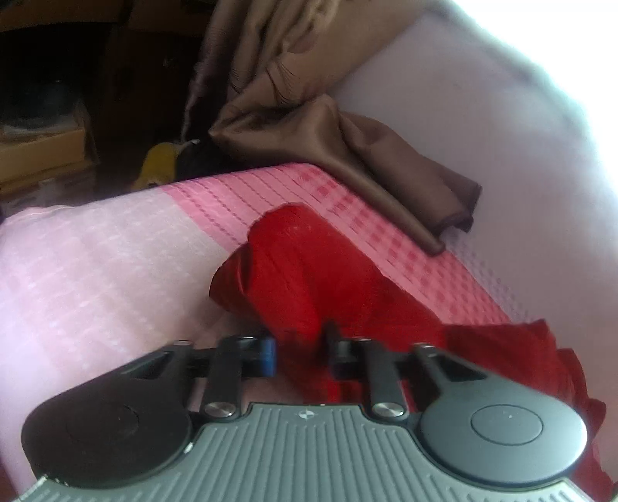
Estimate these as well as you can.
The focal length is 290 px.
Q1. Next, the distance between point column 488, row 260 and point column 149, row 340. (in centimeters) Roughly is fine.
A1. around 55 cm

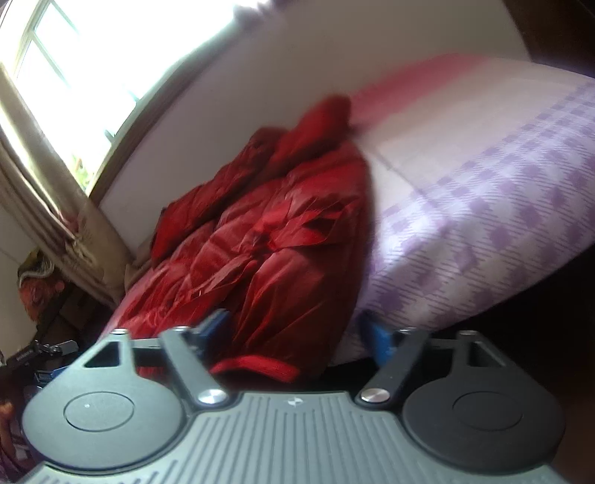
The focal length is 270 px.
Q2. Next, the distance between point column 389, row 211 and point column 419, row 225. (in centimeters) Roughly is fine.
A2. around 4 cm

